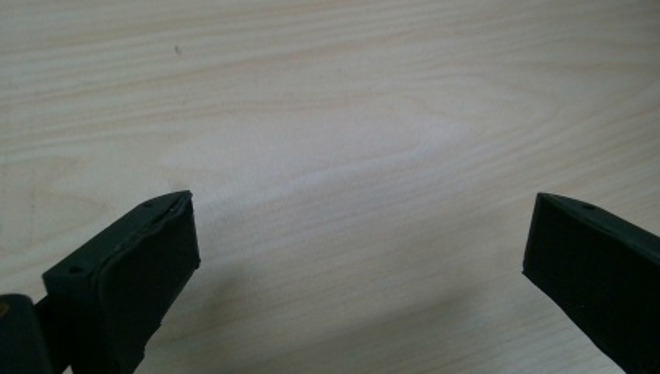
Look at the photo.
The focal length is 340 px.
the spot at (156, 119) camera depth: 5 in.
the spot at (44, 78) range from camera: 5 in.
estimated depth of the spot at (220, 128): 5 in.
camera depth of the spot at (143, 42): 6 in.
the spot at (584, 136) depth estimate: 6 in.
